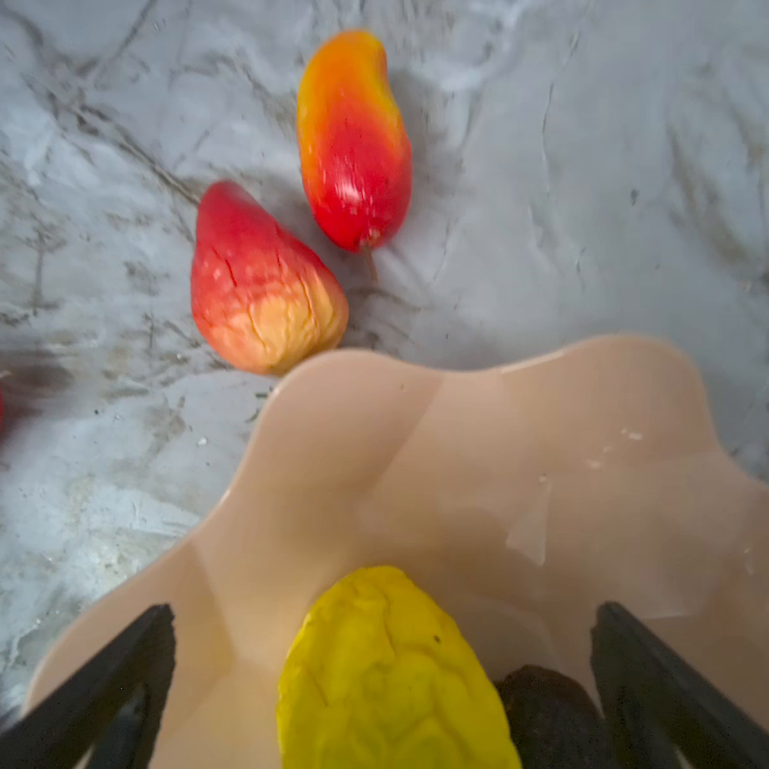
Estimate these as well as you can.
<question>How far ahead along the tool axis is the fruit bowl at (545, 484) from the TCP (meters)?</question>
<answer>0.063 m</answer>
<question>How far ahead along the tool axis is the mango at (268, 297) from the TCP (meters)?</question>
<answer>0.077 m</answer>
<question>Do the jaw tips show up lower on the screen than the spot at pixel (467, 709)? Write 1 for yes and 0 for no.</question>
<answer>0</answer>
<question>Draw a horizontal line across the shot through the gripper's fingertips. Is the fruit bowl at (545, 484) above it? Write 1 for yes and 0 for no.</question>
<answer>1</answer>
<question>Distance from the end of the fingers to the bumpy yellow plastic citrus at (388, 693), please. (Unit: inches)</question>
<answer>0.9 in</answer>
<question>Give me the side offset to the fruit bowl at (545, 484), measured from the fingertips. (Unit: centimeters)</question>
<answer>right by 6.0 cm</answer>
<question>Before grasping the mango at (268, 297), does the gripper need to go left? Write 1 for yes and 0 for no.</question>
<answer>1</answer>
